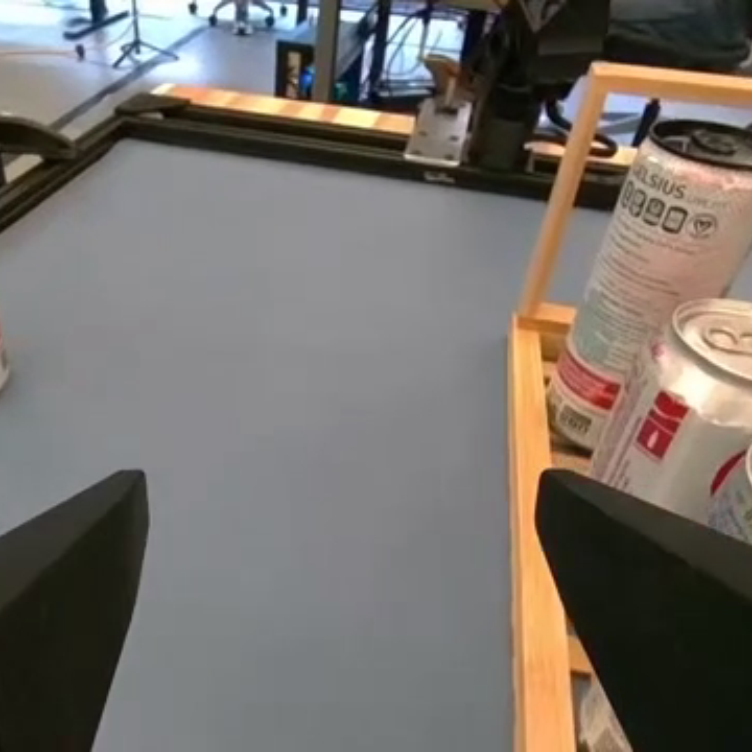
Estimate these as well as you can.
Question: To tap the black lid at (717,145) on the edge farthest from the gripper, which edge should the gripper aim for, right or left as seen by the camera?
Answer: right

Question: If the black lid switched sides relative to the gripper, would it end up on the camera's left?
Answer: yes

